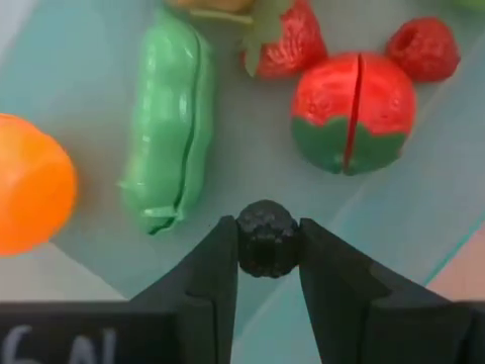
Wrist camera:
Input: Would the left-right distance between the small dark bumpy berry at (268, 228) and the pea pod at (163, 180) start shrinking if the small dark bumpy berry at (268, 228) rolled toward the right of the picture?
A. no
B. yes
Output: A.
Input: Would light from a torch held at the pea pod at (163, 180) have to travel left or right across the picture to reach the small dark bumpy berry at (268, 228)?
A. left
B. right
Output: B.
